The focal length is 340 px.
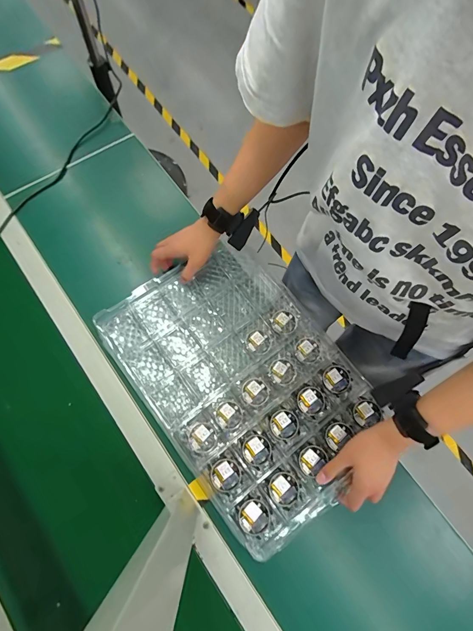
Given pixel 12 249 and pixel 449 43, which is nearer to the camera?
pixel 449 43

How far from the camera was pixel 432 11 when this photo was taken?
196mm

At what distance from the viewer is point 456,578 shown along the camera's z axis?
2.681ft

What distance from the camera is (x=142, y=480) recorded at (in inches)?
21.87

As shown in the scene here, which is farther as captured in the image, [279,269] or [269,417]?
[279,269]

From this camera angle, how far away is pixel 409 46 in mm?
215

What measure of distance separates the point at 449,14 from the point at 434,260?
190 millimetres

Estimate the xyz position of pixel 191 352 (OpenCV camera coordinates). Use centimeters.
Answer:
(-7.7, 6.4, 58.5)

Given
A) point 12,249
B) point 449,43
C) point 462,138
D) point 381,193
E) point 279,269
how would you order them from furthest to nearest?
point 279,269 → point 12,249 → point 381,193 → point 462,138 → point 449,43

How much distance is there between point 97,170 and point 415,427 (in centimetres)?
78.1

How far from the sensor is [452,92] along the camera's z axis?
0.699 feet

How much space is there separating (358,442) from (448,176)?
373mm

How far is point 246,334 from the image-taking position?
1.971 feet

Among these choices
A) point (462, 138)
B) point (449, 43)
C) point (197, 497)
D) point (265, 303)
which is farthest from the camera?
point (265, 303)

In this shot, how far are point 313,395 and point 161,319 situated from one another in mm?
287

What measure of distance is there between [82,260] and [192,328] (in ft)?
1.34

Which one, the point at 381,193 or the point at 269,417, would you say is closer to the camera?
the point at 381,193

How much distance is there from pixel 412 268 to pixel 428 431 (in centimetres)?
21.4

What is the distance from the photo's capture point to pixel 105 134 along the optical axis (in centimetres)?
76.3

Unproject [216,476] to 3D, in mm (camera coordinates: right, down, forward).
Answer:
(-29, 239, 506)

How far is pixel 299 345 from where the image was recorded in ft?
1.94

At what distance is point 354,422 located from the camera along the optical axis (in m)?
0.55

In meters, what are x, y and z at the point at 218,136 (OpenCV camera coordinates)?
(-0.113, -1.148, 2.175)
